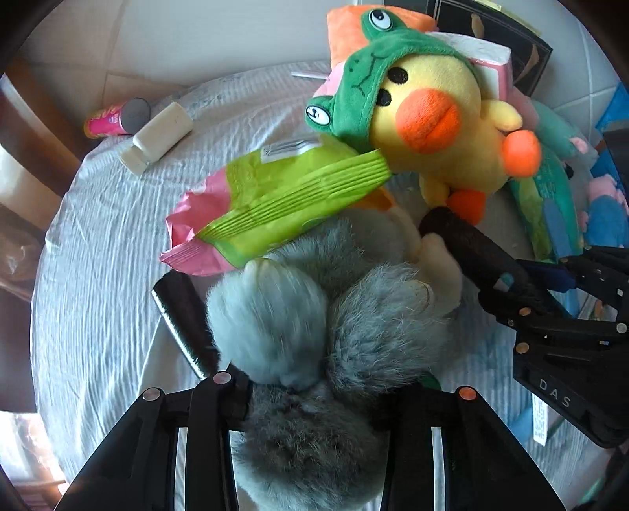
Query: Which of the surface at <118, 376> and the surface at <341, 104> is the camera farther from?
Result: My answer is the surface at <118, 376>.
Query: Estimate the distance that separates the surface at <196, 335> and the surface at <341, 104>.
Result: I get 19.6 cm.
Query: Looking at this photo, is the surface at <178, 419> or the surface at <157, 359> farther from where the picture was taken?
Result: Looks like the surface at <157, 359>.
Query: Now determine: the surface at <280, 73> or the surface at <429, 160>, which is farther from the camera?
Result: My answer is the surface at <280, 73>.
